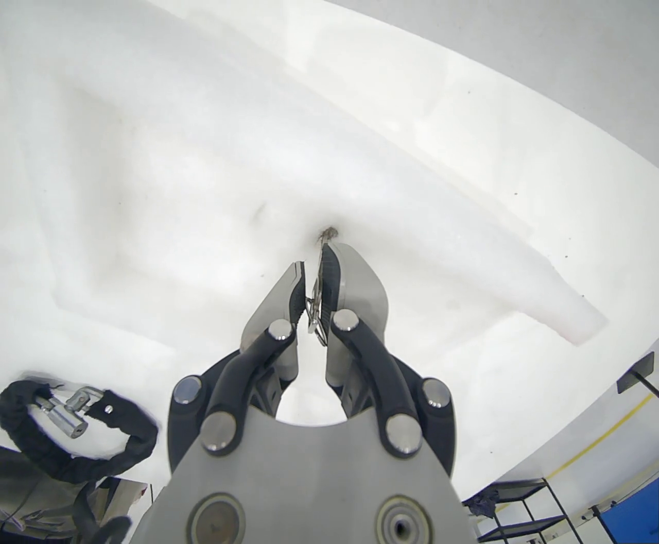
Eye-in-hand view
[request] Tell me the distance from the camera to the spot at pixel (287, 218). Measure in meters.
[reply] 0.160m
[request] Measure the spot at pixel (567, 349) to the spot at pixel (287, 218), straight line. Measure in meters.
[reply] 0.322m
[request] Please report the distance between the lens and the spot at pixel (458, 327). Measure in meters.
[reply] 0.218m
[request] Compare the depth of the spot at pixel (567, 349) and the spot at pixel (486, 309); which is closer to the camera?
[reply] the spot at pixel (486, 309)
[request] Find how much deeper the spot at pixel (236, 336) is than the spot at pixel (203, 186) in this image. Measure in meters.
[reply] 0.066m
[request] Camera distance of the spot at pixel (198, 150), in meters?
[reply] 0.140m
[request] Distance between the spot at pixel (198, 150) and the spot at pixel (486, 309) please
Measure in meters.
[reply] 0.251m
